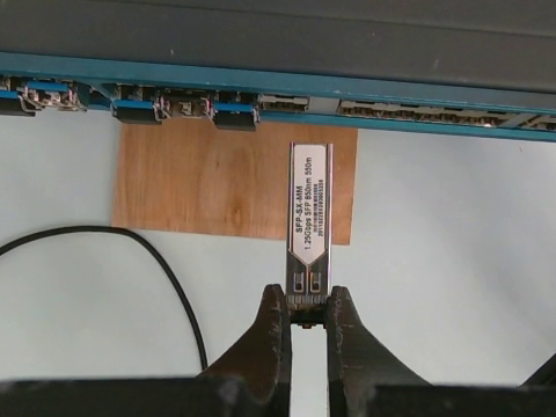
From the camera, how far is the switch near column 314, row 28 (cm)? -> 13.0 centimeters.
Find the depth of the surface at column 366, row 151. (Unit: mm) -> 444 millimeters.
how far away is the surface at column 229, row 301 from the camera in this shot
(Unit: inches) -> 17.0 inches.
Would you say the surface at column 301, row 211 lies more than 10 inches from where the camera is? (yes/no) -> No.
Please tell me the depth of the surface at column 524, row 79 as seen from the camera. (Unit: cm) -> 12.7 centimeters.
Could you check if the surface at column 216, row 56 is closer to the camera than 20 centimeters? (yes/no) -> Yes.
